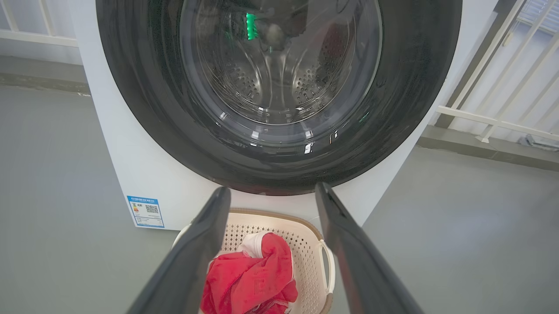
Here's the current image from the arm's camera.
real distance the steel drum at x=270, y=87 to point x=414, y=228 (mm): 682
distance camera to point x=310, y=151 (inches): 14.7
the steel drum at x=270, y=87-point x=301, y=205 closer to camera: steel drum at x=270, y=87
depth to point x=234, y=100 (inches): 14.1
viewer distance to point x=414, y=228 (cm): 69.4
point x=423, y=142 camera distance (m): 1.233
